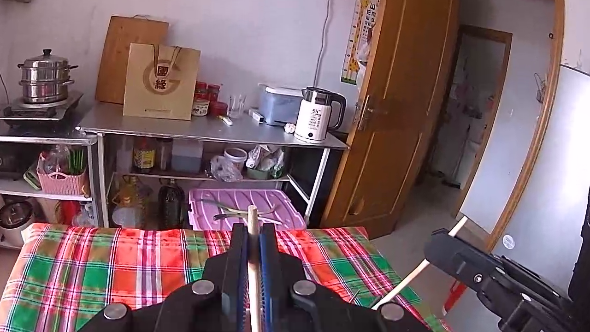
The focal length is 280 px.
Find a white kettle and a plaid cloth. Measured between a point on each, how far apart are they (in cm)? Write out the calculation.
White kettle: at (316, 107), depth ≈ 121.8 cm
Plaid cloth: at (67, 273), depth ≈ 38.0 cm
Gap across the image ≈ 72.8 cm
Depth gap = 121.8 - 38.0 = 83.8 cm
Distance = √(gap across the image² + depth gap²) = √(72.8² + 83.8²) = 111.0 cm
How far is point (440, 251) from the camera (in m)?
0.13
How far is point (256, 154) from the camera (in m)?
1.53
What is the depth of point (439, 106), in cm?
160.6
